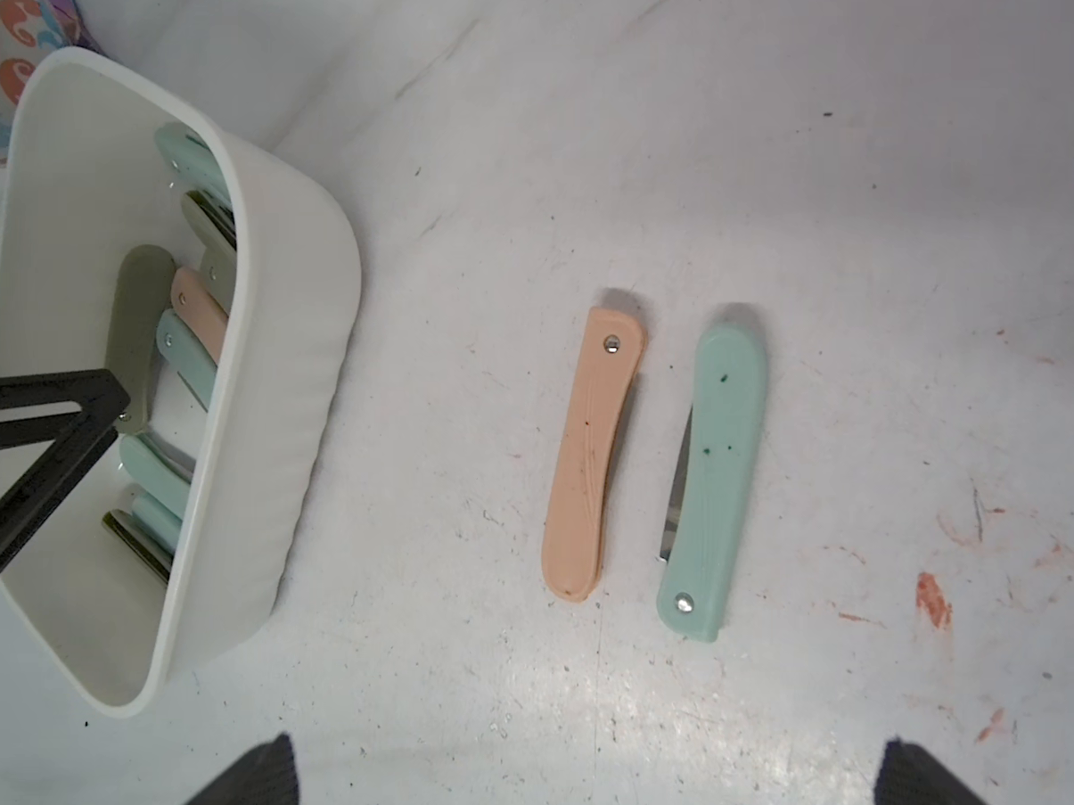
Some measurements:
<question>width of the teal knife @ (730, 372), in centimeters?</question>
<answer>2.3cm</answer>
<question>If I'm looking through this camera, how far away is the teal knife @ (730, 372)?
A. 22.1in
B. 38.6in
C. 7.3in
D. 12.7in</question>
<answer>C. 7.3in</answer>
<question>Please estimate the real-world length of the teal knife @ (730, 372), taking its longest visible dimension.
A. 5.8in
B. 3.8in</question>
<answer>B. 3.8in</answer>
